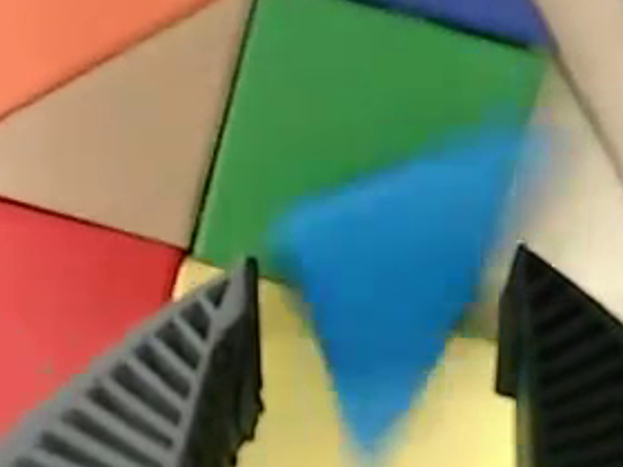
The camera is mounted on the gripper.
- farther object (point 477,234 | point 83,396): point 477,234
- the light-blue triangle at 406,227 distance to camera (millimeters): 124
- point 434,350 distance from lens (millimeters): 129
